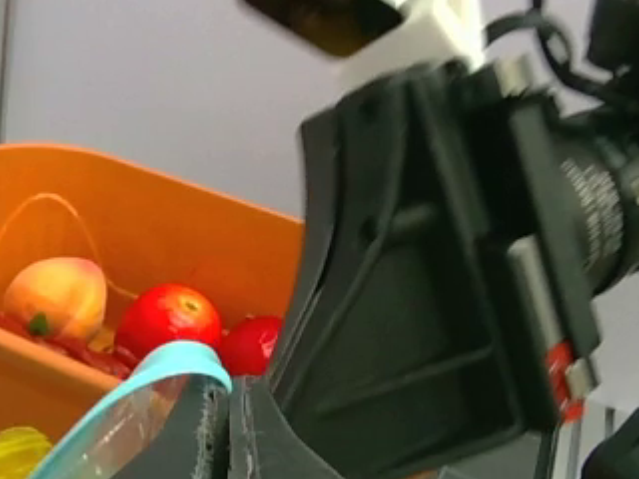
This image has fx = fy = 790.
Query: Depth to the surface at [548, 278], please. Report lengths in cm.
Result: 20.3
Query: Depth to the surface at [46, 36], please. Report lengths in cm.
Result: 88.4
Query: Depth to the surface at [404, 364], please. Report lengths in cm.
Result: 20.0
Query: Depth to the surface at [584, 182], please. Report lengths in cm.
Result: 22.6
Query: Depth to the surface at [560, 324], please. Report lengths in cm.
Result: 20.3
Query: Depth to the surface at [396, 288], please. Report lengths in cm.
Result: 20.0
